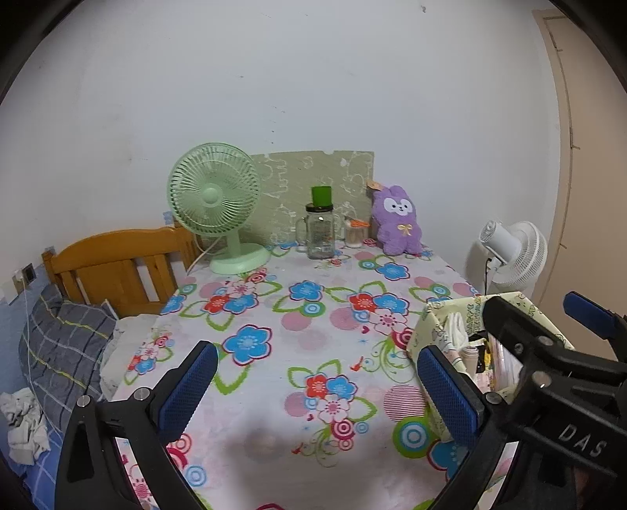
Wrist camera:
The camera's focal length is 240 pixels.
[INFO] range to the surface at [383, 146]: 0.642 metres.
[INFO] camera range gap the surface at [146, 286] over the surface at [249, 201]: 0.258 metres.
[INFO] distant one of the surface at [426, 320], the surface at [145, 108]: The surface at [145, 108].
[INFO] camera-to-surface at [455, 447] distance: 0.187 metres.
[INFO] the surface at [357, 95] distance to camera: 0.562 metres.
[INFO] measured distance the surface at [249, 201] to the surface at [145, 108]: 0.542 metres.
